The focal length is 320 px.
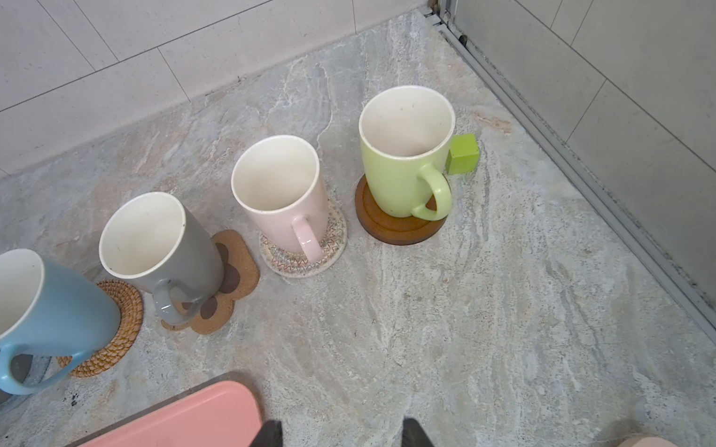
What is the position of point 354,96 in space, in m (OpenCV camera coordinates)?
(-0.009, -0.170, 0.480)

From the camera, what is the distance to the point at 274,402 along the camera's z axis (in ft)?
0.954

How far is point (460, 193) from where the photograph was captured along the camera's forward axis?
382 millimetres

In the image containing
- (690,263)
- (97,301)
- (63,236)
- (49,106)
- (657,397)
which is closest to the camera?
(657,397)

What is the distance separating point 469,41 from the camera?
571 millimetres

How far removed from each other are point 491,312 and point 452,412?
0.096 meters

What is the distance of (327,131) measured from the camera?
454mm

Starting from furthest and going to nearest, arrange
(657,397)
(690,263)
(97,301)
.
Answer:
(690,263) → (97,301) → (657,397)

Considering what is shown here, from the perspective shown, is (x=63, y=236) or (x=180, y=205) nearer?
(x=180, y=205)

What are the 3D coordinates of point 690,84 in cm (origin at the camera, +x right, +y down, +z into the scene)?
(29.4, -11.3, 31.6)

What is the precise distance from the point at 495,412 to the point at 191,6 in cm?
60.1

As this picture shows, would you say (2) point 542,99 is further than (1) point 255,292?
Yes

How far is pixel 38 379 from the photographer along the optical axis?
0.320m

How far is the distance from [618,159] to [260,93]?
486 mm

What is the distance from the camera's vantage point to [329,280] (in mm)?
347

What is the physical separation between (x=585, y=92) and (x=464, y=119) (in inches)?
5.27

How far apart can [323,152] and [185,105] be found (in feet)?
0.866

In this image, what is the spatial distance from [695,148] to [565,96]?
14.6 cm

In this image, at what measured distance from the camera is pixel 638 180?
38.2 centimetres

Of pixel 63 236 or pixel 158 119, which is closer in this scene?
pixel 63 236

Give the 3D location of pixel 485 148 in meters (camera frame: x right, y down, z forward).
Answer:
(0.154, -0.083, 0.409)

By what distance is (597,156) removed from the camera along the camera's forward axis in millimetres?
420

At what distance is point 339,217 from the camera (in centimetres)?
37.8
